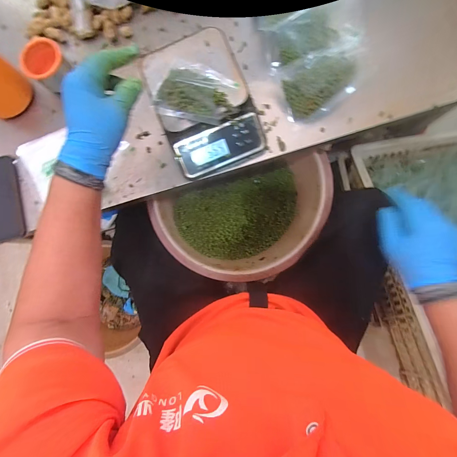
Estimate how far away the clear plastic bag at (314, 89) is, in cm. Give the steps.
Endpoints: (280, 76), (355, 76)
Actual span: about 11.9 cm
Apparent span = 355 - 280 = 75 px
Focal length: about 250 px
Distance from the camera = focal length * actual span / apparent span = 250 * 11.9 / 75 = 39.7 cm
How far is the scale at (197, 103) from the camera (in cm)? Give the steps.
Endpoints: (177, 41), (230, 165)
Actual span: about 21.8 cm
Apparent span = sqrt((230 - 177)^2 + (165 - 41)^2) = 135 px
Distance from the camera = focal length * actual span / apparent span = 250 * 21.8 / 135 = 40.4 cm
